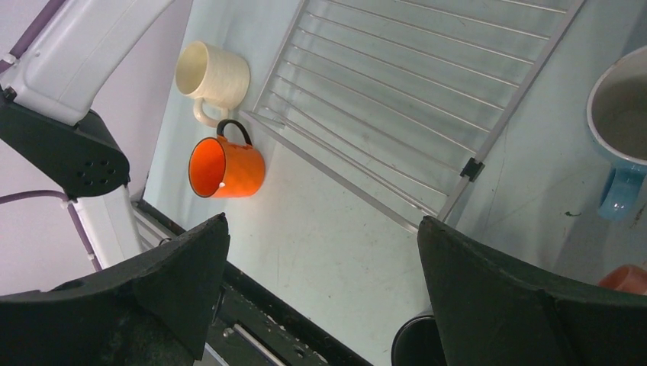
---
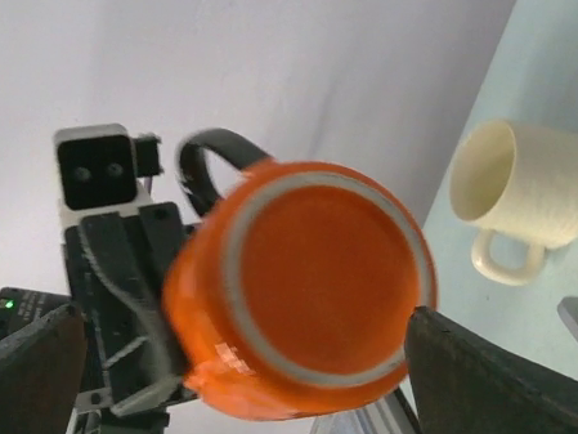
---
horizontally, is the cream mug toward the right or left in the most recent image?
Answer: Right
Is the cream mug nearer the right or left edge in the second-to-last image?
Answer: Left
